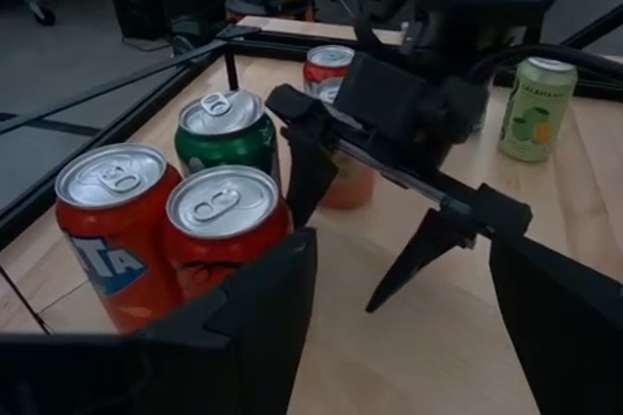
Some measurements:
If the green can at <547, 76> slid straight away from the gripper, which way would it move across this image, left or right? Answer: right
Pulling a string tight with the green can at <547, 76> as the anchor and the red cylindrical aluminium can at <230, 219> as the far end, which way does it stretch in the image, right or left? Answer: left
